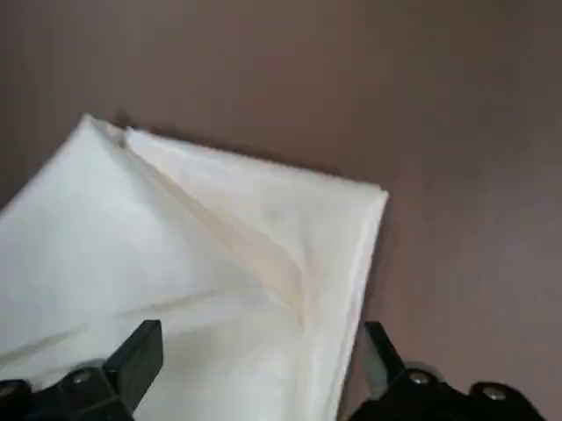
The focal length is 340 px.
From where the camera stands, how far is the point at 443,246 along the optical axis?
263mm

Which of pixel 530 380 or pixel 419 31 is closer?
pixel 419 31

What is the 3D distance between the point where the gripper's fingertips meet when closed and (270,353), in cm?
10.1

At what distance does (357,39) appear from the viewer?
248 millimetres

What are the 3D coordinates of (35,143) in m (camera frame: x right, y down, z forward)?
(-0.191, -0.056, 0.261)

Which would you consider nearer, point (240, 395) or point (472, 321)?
point (240, 395)

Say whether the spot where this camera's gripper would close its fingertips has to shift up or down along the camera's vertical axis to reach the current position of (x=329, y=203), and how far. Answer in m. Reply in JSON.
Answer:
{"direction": "up", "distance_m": 0.058}

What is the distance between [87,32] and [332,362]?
30.1 centimetres

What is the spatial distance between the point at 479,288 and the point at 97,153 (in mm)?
307

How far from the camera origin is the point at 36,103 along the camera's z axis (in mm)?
258

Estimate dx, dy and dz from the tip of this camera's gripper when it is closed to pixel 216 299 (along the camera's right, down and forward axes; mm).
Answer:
(-40, 11, 93)

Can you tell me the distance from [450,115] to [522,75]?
0.058 m

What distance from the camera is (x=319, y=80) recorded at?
0.252 m

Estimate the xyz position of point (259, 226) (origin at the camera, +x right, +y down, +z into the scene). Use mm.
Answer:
(-17, 8, 246)

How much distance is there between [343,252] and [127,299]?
16.5 cm

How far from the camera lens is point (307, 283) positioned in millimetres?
243

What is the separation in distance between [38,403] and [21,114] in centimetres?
24.9

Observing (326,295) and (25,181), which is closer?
(326,295)

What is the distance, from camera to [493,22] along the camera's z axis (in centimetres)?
24.4

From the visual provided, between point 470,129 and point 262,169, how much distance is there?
0.520 ft

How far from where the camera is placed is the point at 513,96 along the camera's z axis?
0.819 feet

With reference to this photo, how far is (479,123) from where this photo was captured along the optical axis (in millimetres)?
252

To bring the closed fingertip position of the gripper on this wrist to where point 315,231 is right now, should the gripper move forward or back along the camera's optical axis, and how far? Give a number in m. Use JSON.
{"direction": "forward", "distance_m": 0.082}

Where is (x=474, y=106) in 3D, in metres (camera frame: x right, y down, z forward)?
(0.143, -0.081, 0.251)

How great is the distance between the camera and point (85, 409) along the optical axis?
0.077 meters
